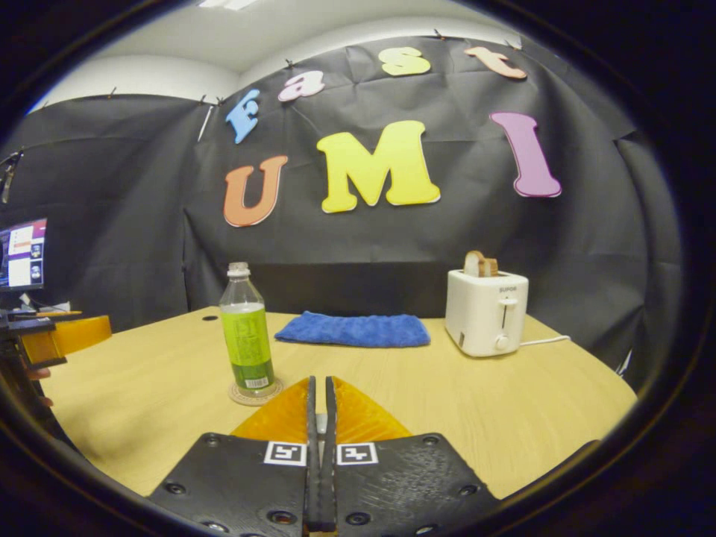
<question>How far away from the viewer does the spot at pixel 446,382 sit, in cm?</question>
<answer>31.1</answer>
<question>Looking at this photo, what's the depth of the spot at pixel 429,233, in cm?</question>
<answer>61.2</answer>
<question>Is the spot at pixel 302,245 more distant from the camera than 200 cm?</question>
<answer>No.</answer>
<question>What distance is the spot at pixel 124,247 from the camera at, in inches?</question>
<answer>25.5</answer>
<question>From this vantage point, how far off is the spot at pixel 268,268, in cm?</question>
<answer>76.9</answer>
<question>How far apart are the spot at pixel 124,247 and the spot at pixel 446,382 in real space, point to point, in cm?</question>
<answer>123.0</answer>
